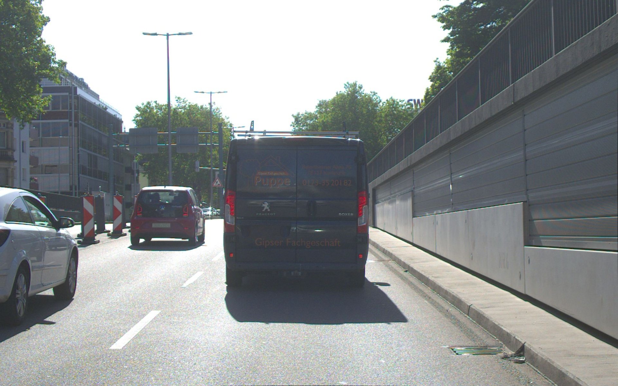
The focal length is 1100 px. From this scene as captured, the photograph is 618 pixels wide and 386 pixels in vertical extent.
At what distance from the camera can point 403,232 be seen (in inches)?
1148

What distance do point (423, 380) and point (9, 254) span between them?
14.4 feet

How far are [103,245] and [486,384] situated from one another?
1917cm

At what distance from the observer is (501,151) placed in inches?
574

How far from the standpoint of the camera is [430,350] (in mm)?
9986

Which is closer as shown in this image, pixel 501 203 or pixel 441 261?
pixel 501 203

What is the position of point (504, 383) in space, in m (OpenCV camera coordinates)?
(1.50, 1.47, 8.39)

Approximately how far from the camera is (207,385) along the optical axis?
825cm

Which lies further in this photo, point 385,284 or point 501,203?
point 385,284

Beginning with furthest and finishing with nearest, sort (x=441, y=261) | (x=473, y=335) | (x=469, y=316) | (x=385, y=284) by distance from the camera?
(x=441, y=261) → (x=385, y=284) → (x=469, y=316) → (x=473, y=335)

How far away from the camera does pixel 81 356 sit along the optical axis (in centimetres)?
961

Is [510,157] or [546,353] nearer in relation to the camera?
[546,353]

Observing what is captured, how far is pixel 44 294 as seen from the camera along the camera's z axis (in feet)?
39.5

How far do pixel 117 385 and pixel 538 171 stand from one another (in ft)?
19.2

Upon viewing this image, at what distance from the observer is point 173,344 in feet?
33.6

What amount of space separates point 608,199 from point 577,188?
1.08 meters

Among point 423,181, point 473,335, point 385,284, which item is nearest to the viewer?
point 473,335

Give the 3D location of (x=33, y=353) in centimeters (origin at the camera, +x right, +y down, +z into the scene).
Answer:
(-240, 143, 970)

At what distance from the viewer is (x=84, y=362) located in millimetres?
9246

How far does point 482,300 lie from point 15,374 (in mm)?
6081

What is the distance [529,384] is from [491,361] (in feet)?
3.14

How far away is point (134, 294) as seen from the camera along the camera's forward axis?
14.8m

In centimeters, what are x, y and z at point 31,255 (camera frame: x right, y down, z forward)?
(-284, 68, 1139)
